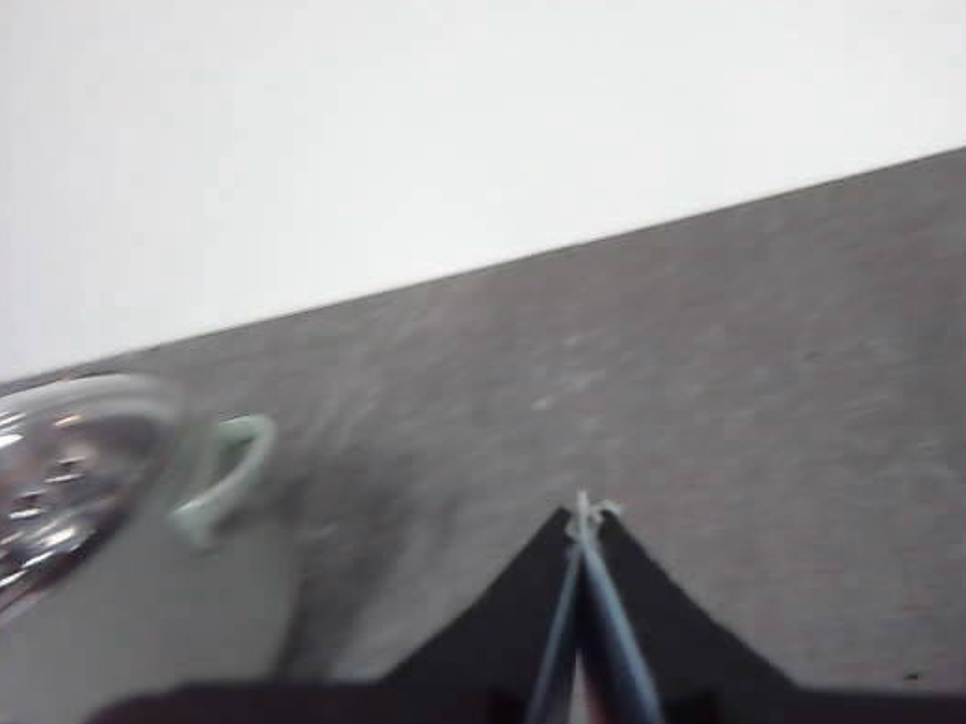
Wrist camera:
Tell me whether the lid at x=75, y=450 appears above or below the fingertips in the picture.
Above.
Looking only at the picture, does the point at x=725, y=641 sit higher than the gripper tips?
No.
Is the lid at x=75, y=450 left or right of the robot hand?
Left.
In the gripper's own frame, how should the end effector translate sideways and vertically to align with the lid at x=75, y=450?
Left 27.9 centimeters and down 13.7 centimeters.
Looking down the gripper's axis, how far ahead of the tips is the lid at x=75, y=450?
30.4 centimeters.
